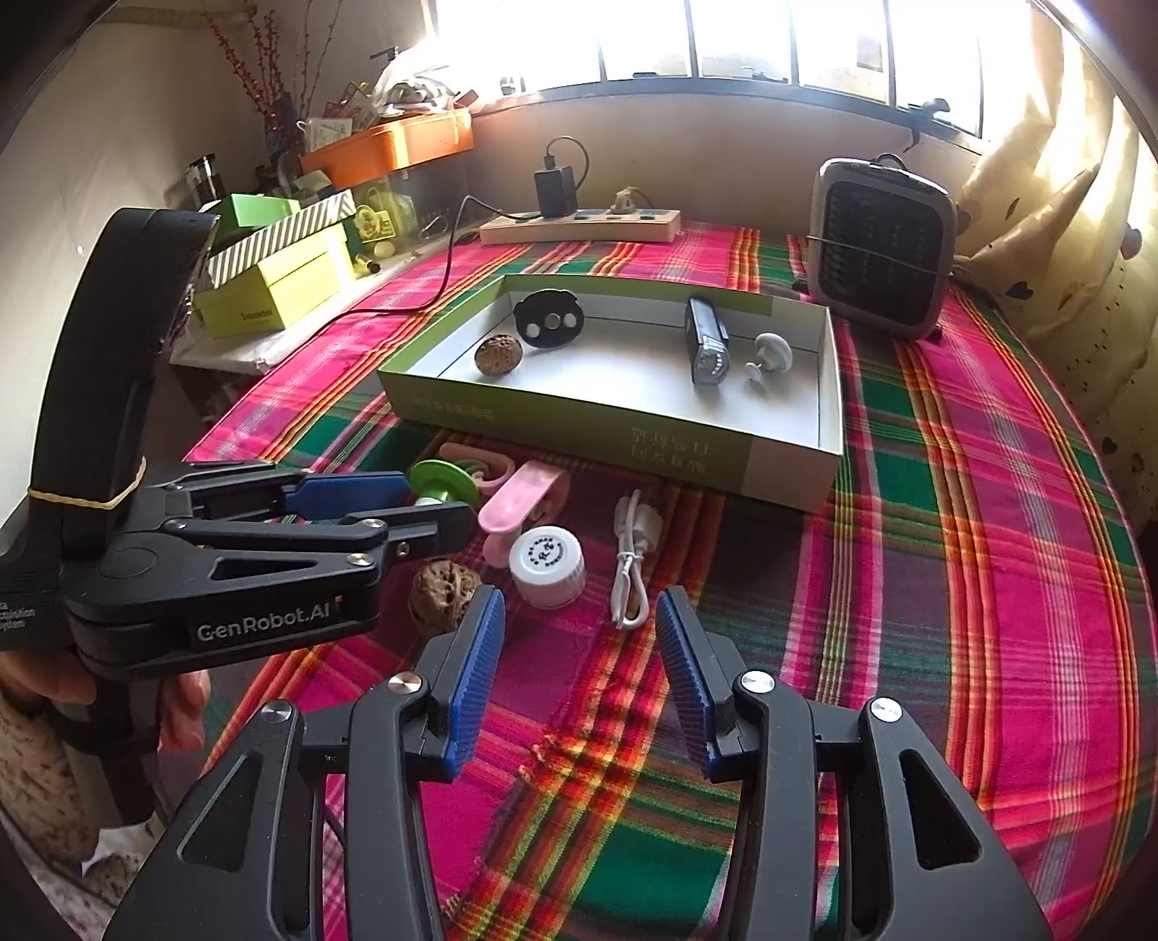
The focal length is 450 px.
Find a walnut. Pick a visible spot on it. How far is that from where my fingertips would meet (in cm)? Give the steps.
Where the fingertips would meet: at (579, 609), depth ≈ 12.9 cm
Walnut: at (496, 354), depth ≈ 26.0 cm
Forward = object depth - fingertip depth = 26.0 - 12.9 = 13.1 cm
Right of the fingertips ≈ -4.9 cm
Down from the fingertips ≈ -11.6 cm
Distance = sqrt(forward^2 + right^2 + down^2) = sqrt(13.1^2 + (-4.9)^2 + (-11.6)^2) = 18.2 cm
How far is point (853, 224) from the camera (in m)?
0.239
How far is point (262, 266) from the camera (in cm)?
38.7
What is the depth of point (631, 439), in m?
0.193
